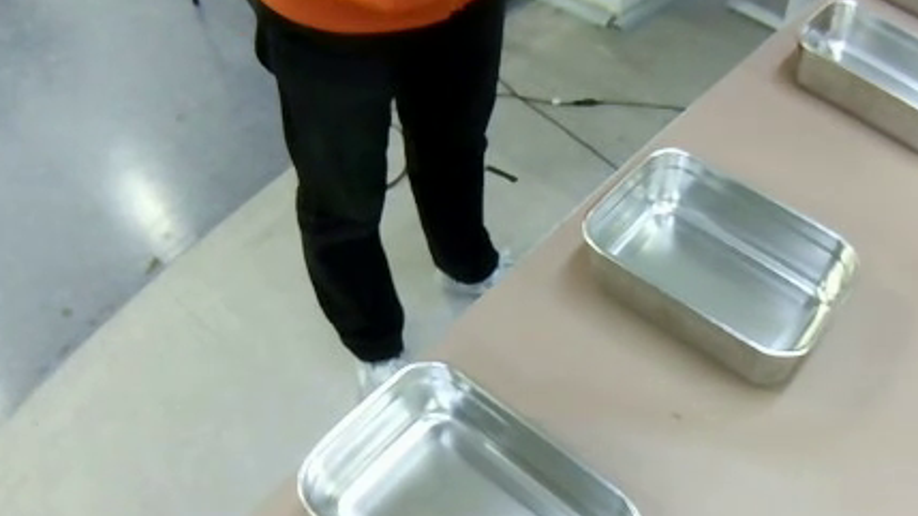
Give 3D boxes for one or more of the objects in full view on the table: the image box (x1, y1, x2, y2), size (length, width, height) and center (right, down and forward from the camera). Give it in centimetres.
1. rectangular metal tray: [584, 150, 856, 385]; [18.5, 13.8, 5.2]; [18.5, 0.4, 54.8] cm

